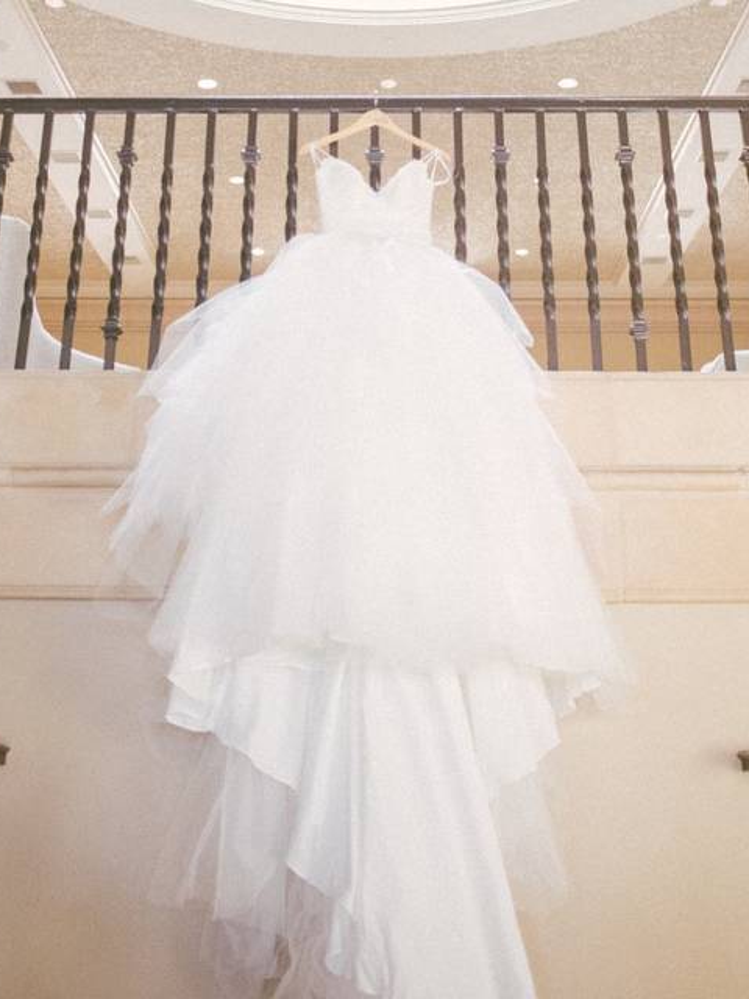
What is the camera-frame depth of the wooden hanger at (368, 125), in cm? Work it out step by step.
Edge pixels: (306, 150), (446, 153)
Physical span parallel to the image plane ≈ 37.9 cm
Apparent span = √((446 − 306)² + (153 − 150)²) = 140 px
Focal length ≈ 910 px
Distance = focal length × physical span / apparent span = 910 × 37.9 / 140 = 246.3 cm
